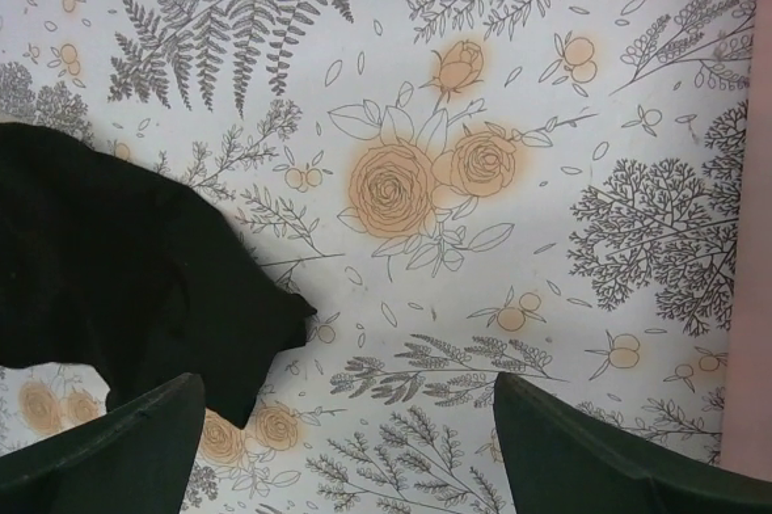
Prompt: Give me the side offset to the black fabric @ (77, 256), measured from the fingertips.
Response: left: 157 mm

Prompt: how far do the fingers have to go forward to get to the black fabric @ (77, 256)
Response: 135 mm

